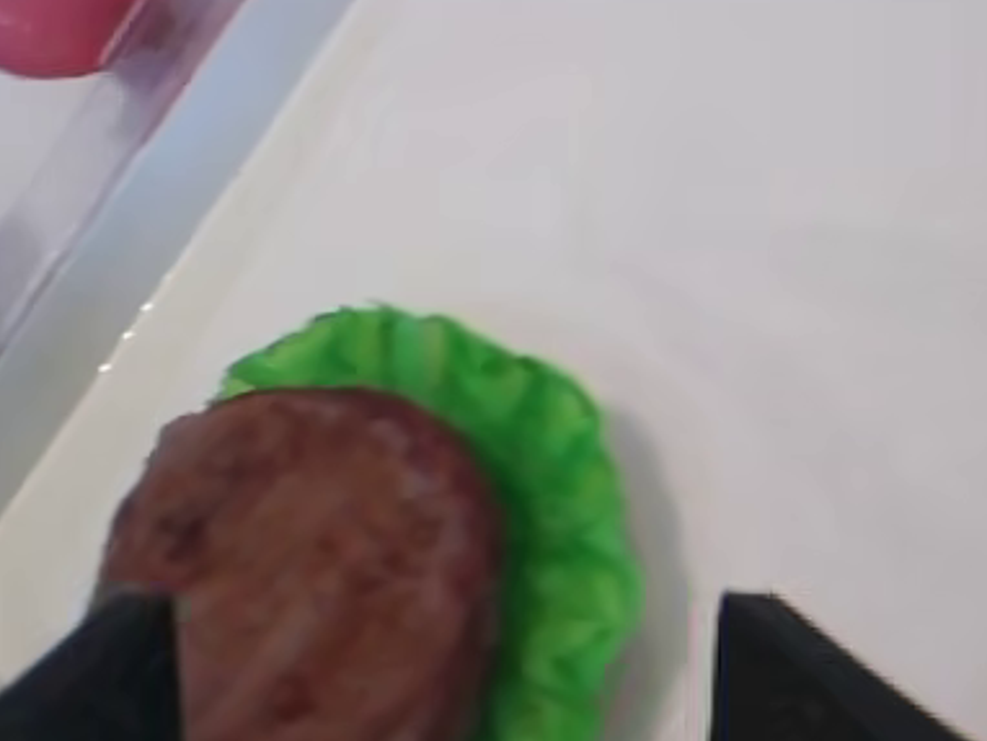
The approach-axis offset between the TCP and the reddish-brown meat patty at 321,527 is 10 cm.
In the photo, the reddish-brown meat patty at 321,527 is found to the left of the gripper.
